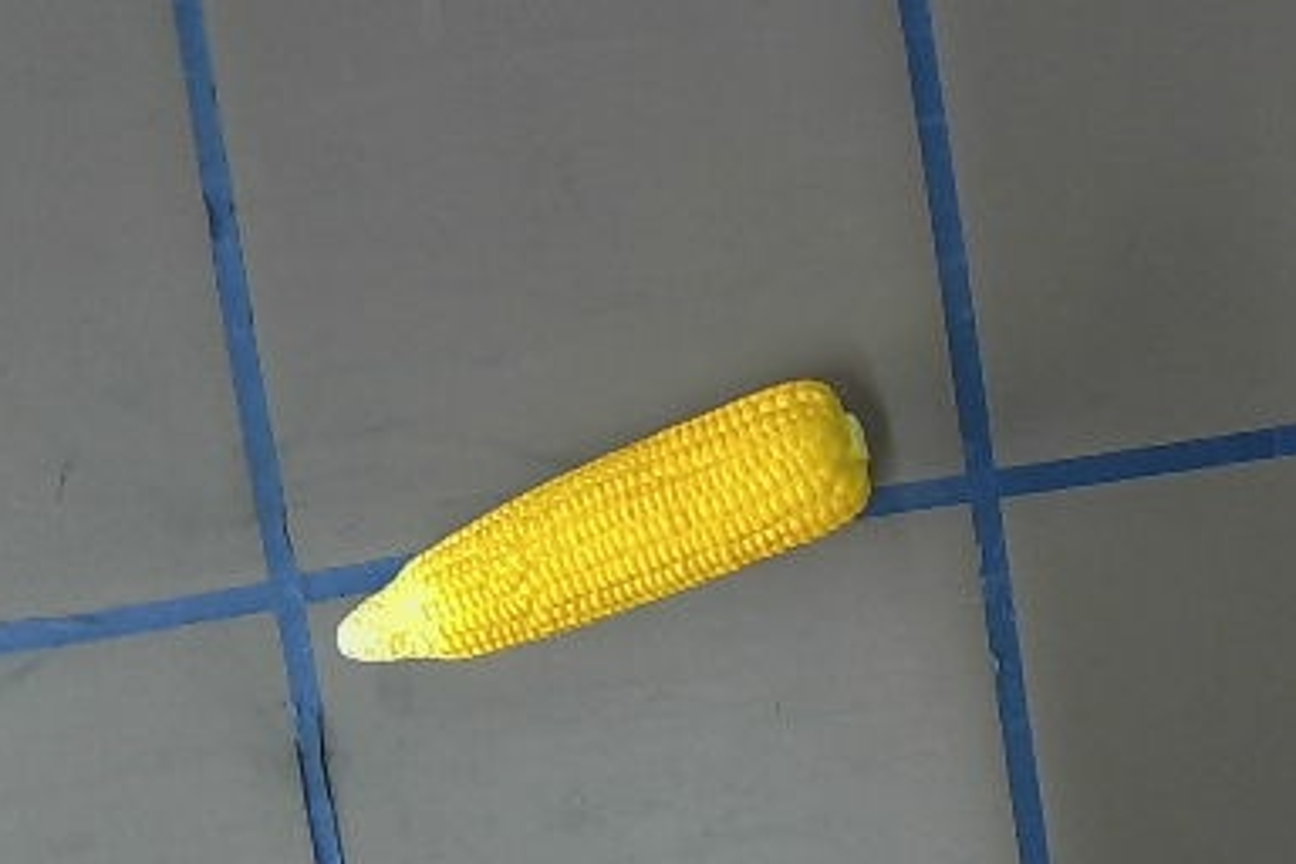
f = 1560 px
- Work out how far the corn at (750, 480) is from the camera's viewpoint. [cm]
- ~48.0 cm
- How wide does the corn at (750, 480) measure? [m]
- ~0.046 m
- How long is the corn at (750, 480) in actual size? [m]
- ~0.185 m
